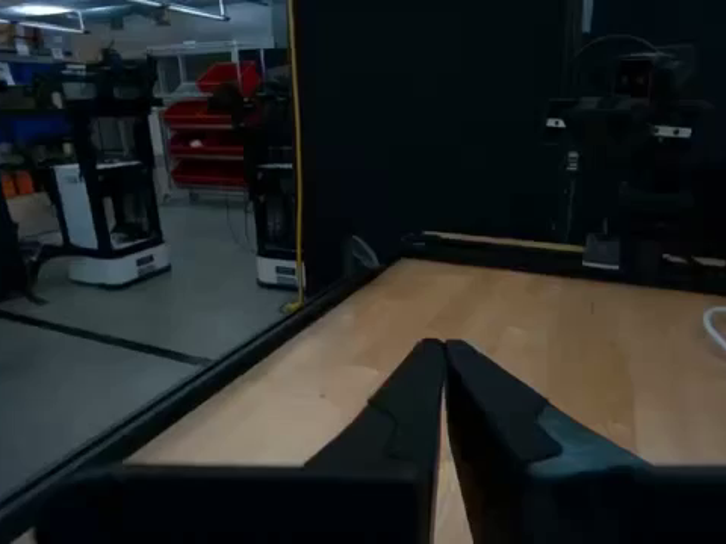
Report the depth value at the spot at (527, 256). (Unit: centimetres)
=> 75.6 cm
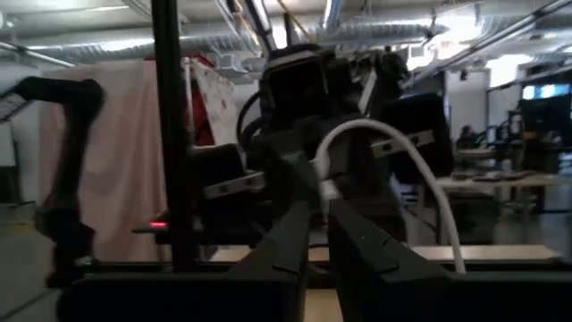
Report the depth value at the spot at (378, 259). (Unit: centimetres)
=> 6.2 cm
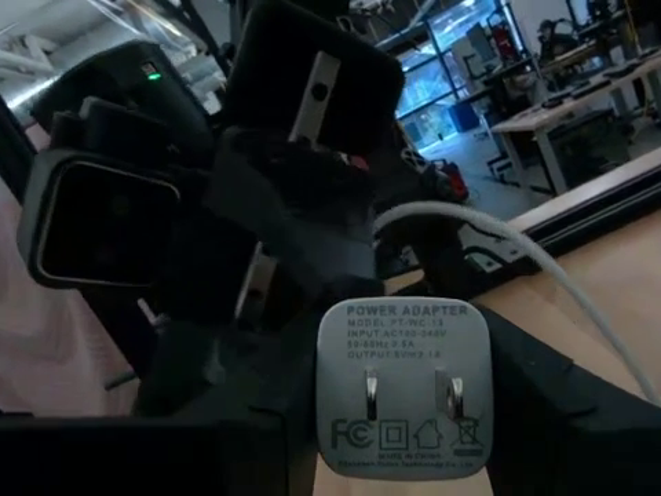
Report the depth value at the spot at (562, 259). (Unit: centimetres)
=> 47.4 cm
